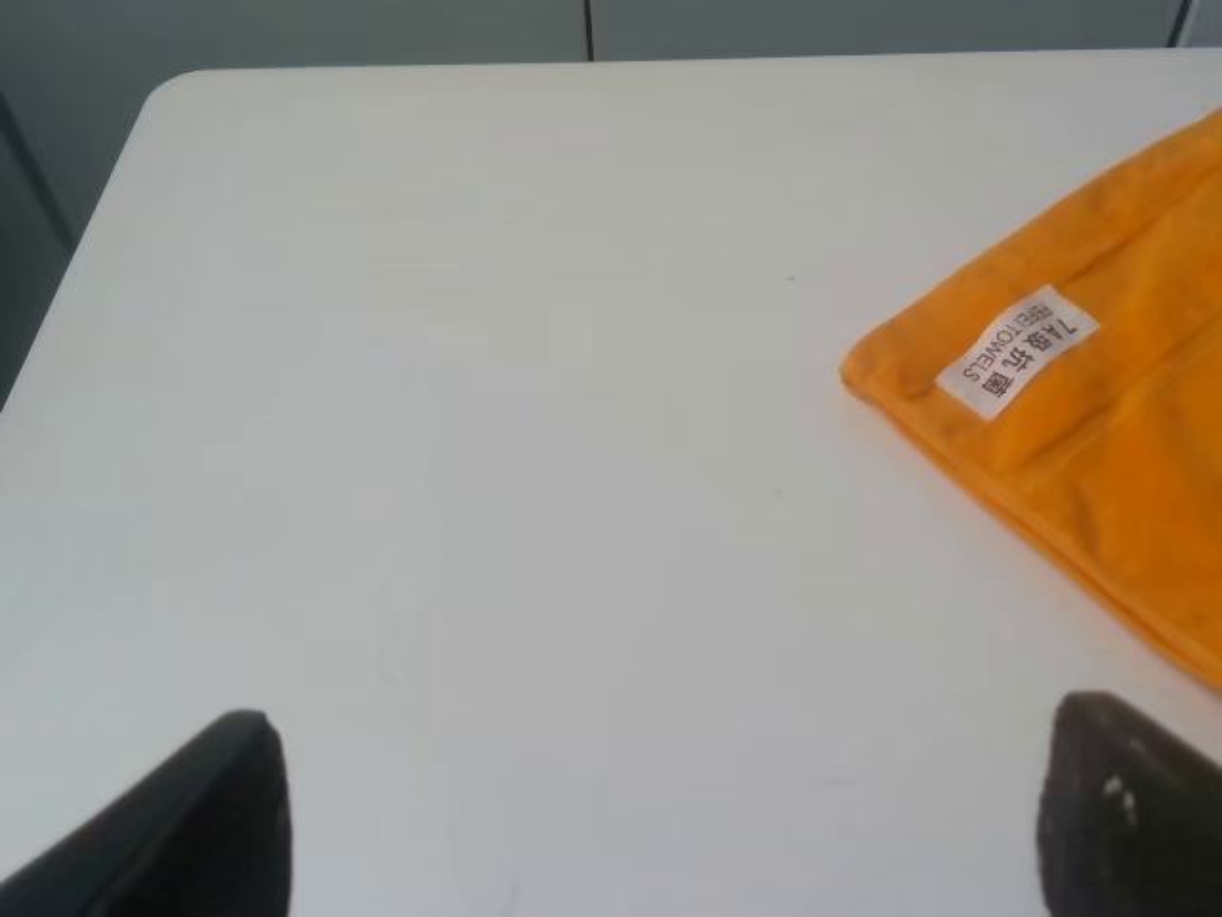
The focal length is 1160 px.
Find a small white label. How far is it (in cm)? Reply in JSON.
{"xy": [1041, 325], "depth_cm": 48.9}
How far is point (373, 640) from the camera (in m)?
0.424
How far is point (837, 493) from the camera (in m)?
0.462
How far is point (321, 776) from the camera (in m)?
0.391
